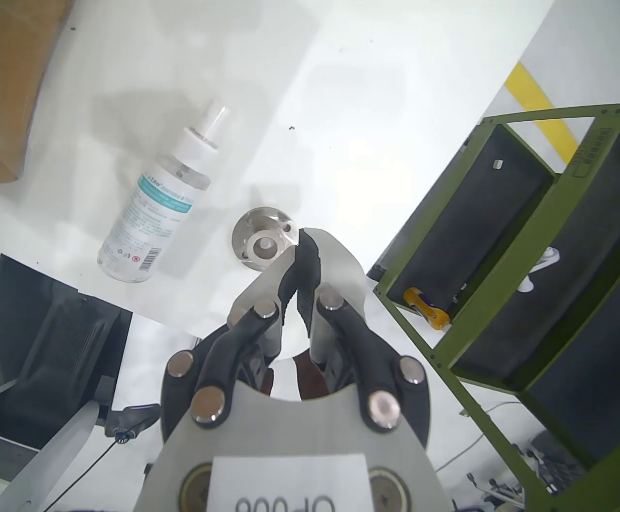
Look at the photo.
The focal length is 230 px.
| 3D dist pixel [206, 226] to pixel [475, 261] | 101 cm |
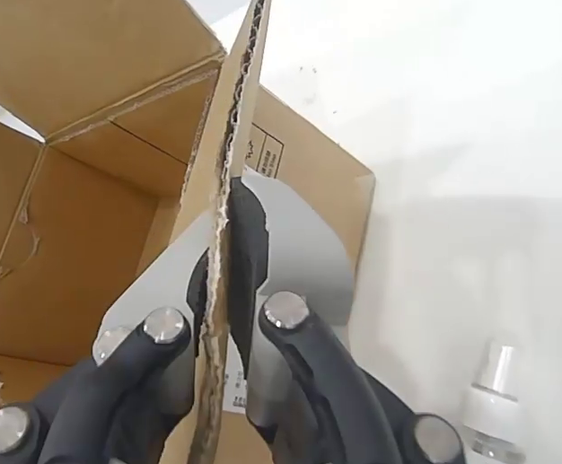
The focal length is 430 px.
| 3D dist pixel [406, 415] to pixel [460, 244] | 22 cm |
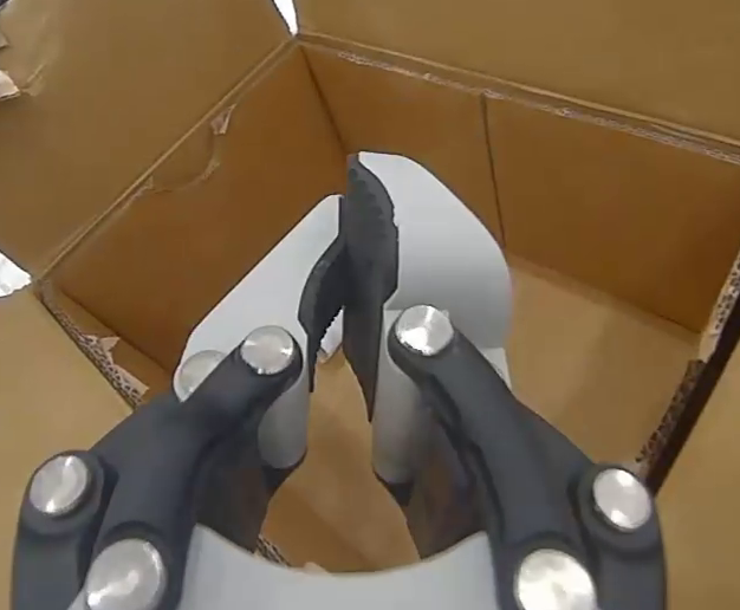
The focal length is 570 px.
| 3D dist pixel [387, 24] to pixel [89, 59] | 17 cm |
